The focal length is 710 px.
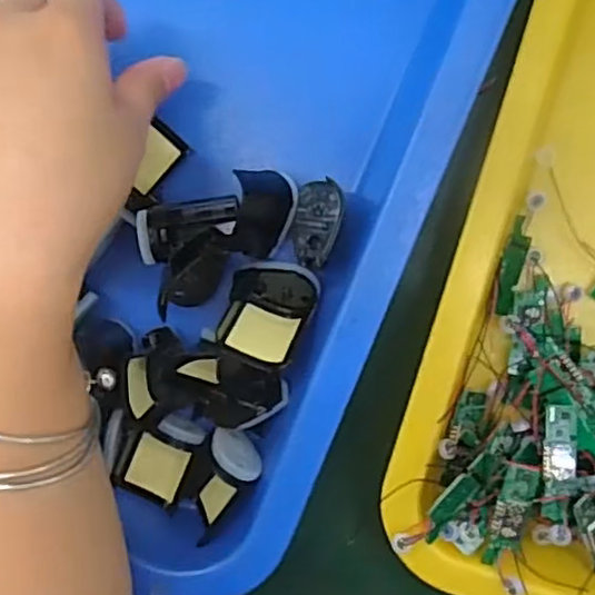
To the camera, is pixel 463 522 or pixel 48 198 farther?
pixel 463 522

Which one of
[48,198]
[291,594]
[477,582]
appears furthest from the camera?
[291,594]

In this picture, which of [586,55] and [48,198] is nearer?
[48,198]

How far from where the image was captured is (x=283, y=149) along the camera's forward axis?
0.31 m

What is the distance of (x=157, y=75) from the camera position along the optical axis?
10.32 inches

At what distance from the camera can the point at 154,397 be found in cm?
30.9

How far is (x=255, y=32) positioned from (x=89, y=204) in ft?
0.47

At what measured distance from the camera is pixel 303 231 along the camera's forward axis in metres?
0.30

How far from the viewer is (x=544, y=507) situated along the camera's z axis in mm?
288

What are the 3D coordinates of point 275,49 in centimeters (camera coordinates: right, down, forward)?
(-1.0, -11.0, 31.1)

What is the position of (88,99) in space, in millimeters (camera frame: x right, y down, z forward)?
(-65, -61, 214)

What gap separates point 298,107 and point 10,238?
0.511ft

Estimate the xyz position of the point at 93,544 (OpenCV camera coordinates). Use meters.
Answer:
(-0.076, 0.092, 0.265)

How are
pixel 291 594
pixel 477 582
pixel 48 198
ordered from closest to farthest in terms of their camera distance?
1. pixel 48 198
2. pixel 477 582
3. pixel 291 594

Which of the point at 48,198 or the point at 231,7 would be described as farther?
the point at 231,7

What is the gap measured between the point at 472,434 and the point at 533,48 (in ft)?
0.51

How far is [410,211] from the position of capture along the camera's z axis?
0.891 feet

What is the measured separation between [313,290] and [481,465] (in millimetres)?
96

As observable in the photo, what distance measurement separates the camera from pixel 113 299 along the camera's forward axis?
1.025 ft

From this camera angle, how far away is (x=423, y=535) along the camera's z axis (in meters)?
0.29

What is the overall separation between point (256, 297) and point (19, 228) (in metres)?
0.13

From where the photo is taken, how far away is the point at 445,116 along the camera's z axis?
0.27 m

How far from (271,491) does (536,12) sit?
21.0 centimetres
